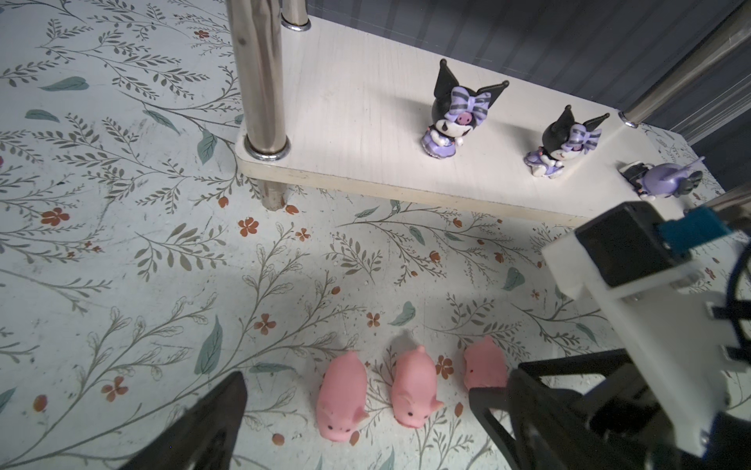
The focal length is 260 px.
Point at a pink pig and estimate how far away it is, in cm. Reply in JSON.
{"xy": [415, 404], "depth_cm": 17.6}
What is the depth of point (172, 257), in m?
0.199
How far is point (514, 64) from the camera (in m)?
0.487
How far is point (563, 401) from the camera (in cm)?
12.2
